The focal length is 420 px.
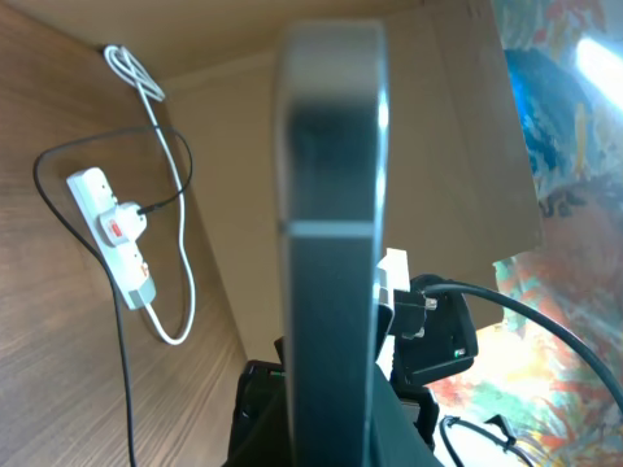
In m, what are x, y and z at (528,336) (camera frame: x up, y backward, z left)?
(-0.633, -2.477, -1.334)

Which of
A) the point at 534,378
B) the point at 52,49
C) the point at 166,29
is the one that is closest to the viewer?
the point at 52,49

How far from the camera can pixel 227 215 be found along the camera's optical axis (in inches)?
40.19

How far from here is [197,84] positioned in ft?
3.137

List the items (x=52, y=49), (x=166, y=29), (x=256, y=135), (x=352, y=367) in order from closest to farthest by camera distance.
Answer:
(x=352, y=367)
(x=52, y=49)
(x=166, y=29)
(x=256, y=135)

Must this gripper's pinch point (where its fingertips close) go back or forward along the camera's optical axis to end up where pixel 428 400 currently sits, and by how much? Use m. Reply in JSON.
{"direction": "forward", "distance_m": 0.121}

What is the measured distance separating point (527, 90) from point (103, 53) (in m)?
2.282

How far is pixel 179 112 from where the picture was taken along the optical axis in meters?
0.973

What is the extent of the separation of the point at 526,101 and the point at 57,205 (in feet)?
8.072

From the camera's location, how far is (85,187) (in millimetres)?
568

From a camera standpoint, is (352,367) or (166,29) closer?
(352,367)

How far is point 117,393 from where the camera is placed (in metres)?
0.542

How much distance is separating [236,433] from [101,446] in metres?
0.371

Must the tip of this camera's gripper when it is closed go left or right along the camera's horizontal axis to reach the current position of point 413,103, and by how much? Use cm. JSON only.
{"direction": "right", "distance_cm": 22.4}

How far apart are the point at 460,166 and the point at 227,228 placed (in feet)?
1.856

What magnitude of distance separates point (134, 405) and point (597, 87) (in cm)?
269.0

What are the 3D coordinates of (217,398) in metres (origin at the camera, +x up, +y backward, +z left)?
(-0.319, -0.822, 0.179)

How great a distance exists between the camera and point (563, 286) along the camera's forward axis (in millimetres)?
2407

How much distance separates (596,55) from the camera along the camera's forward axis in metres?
2.132

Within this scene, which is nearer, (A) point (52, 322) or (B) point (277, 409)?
(B) point (277, 409)

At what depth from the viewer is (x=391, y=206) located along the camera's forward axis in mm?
977

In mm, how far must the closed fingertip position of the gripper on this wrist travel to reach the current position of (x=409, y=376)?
194

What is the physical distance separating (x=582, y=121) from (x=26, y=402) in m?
2.719

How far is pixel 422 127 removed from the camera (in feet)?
3.083

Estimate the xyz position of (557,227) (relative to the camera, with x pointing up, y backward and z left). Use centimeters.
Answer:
(3.5, -237.3, -145.3)

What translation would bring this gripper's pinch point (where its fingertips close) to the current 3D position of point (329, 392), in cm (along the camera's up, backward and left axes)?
(1.3, 3.9, 0.4)

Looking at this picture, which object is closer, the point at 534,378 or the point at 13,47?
the point at 13,47
